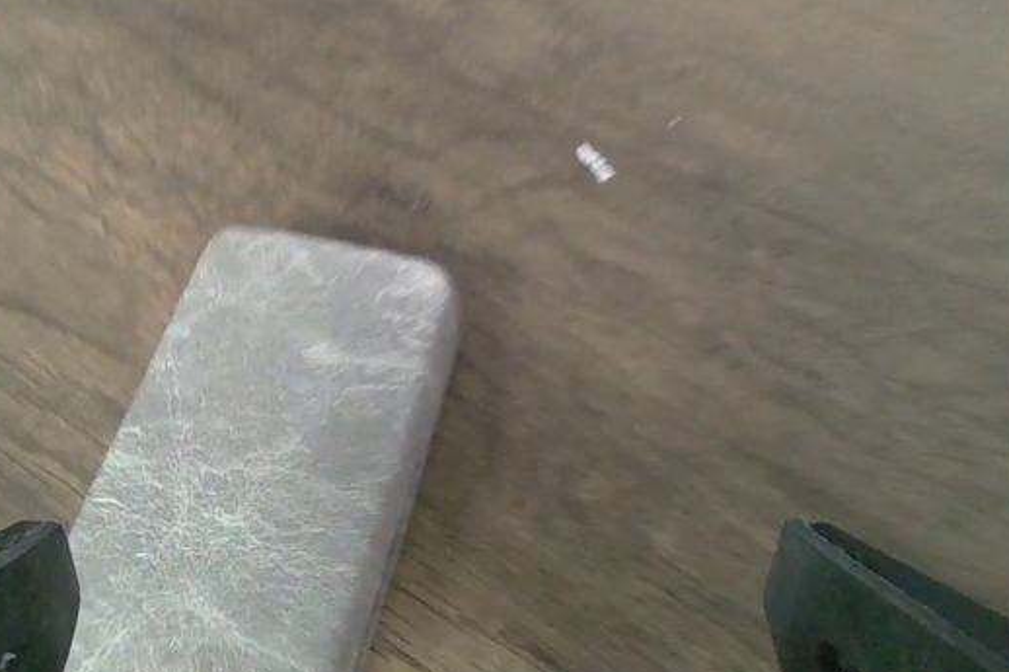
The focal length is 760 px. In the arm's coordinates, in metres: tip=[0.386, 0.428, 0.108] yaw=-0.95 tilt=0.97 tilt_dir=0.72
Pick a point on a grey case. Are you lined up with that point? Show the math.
Grey case: at (238, 532)
Spot straight below the gripper: (473, 644)
Offset right in the picture ≈ -0.046 m
Offset up in the picture ≈ 0.018 m
Picture right, in the arm's axes = (cos(yaw), sin(yaw)) = (cos(-0.95), sin(-0.95)) = (0.582, -0.813)
Picture up, in the arm's axes = (-sin(yaw), cos(yaw)) = (0.813, 0.582)
Move = offset right × picture right + offset up × picture up = -0.046 × (0.582, -0.813) + 0.018 × (0.813, 0.582) = (-0.012, 0.048) m
Goal = tip + move = (0.386, 0.428) + (-0.012, 0.048) = (0.374, 0.476) m
Length of the move = √((-0.012)² + 0.048²) = 0.049 m
Lined up (within 0.02 m)? 0.049 ≥ 0.02, so no
